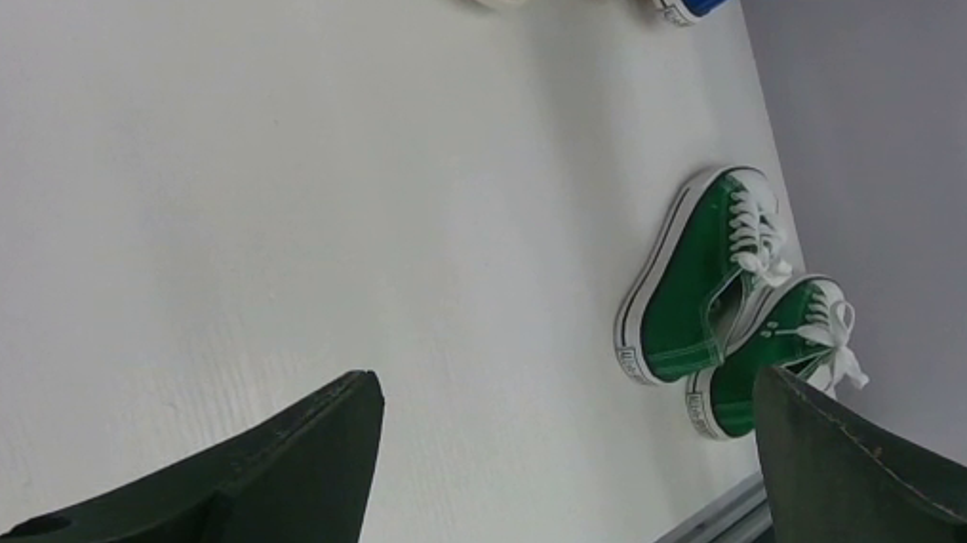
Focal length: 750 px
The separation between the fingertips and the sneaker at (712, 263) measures 44.3 cm.
